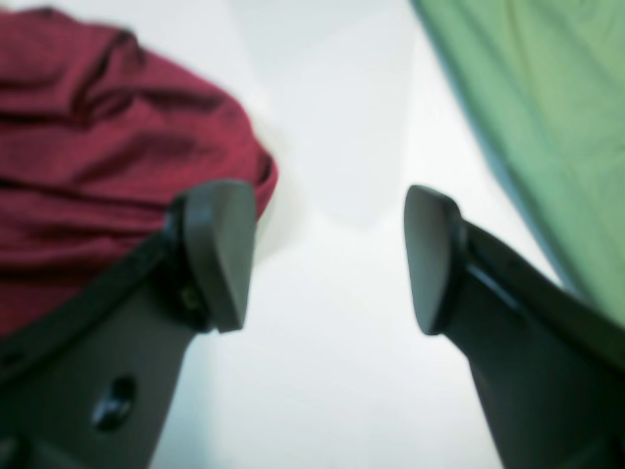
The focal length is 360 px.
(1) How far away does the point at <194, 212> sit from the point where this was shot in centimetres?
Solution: About 8.2 cm
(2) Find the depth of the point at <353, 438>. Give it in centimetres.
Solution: About 20.5 cm
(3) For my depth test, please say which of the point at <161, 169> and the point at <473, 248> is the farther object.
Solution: The point at <161, 169>
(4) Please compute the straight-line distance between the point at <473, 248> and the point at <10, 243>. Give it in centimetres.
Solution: About 27.4 cm
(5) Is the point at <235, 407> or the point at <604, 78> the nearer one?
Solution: The point at <235, 407>
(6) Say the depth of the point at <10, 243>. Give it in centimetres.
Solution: About 23.3 cm
